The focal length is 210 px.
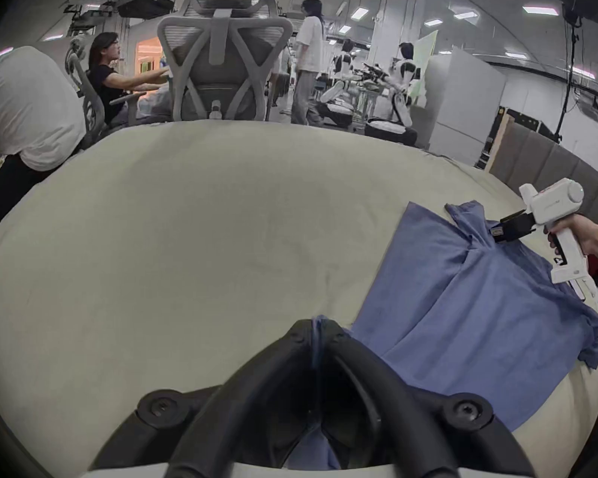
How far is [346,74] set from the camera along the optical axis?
2.545m

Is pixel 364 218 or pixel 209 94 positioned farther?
pixel 209 94

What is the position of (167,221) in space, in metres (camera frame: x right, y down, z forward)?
(-0.175, -0.022, 0.251)

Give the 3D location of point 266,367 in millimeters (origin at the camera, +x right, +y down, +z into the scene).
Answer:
(-14, 50, 74)

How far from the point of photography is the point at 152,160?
15.96 inches

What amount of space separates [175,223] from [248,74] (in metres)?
0.769

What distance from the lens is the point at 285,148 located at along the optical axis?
1.688ft

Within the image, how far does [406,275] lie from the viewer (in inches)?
8.61

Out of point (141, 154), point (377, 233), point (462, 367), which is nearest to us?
point (462, 367)

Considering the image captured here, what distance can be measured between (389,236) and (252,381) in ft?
0.863

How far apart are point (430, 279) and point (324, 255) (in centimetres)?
12.6

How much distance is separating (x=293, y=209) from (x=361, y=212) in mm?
106

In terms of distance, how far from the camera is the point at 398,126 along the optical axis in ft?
7.627

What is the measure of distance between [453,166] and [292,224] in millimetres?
840

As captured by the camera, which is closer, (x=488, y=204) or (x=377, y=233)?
(x=377, y=233)

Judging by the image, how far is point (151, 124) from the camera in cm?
70.3

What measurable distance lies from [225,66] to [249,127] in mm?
298

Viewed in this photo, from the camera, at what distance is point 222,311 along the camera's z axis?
17.1 cm

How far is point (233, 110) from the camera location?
78.4 cm

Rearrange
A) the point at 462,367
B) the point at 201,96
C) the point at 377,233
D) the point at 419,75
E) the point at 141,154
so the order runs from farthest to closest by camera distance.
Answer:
the point at 419,75 → the point at 201,96 → the point at 141,154 → the point at 377,233 → the point at 462,367

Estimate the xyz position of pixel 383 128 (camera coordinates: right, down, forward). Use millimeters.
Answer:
(1058, -1411, 2325)

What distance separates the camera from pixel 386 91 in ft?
8.253

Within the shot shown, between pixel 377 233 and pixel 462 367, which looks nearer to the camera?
pixel 462 367
